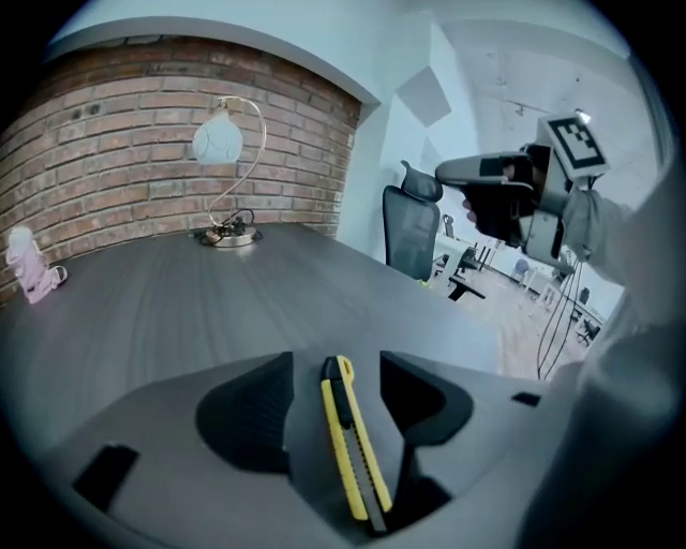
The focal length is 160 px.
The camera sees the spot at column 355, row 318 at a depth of 9in.
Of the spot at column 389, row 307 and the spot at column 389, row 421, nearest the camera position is the spot at column 389, row 421.
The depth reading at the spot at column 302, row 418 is 4in.
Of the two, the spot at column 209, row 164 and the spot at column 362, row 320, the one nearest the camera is the spot at column 362, row 320.
